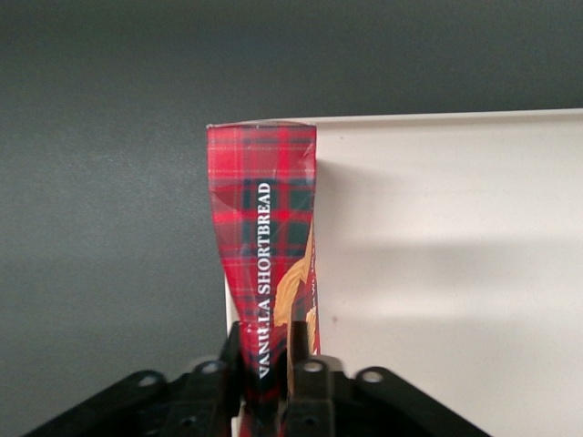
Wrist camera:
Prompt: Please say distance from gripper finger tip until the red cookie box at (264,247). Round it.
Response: approx 6 cm

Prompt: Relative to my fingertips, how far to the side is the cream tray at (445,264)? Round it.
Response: Estimate: 11 cm to the right.

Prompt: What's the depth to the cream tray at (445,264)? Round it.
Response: I'd say 23 cm.

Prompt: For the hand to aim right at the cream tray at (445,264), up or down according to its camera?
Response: Up in the wrist-cam view.

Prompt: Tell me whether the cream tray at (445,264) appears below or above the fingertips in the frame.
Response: The cream tray at (445,264) appears above the fingertips in the frame.

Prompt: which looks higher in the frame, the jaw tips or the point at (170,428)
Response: In the frame, the jaw tips appear higher than the point at (170,428).

